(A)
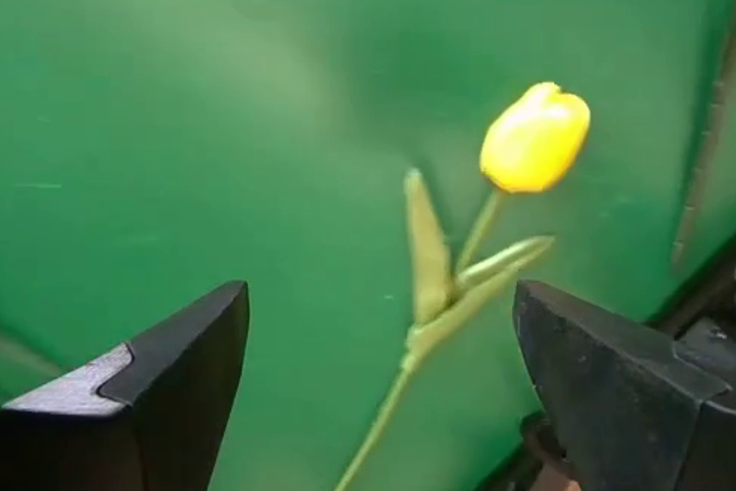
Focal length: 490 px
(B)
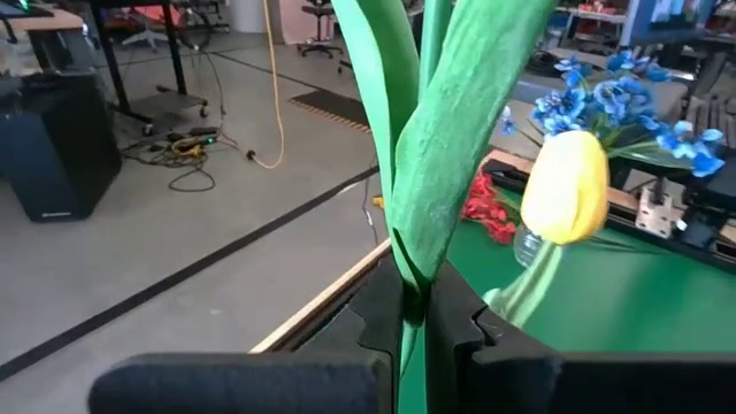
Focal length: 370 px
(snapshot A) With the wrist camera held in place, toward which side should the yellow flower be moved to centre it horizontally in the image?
Left.
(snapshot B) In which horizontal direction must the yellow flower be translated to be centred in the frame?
Left.
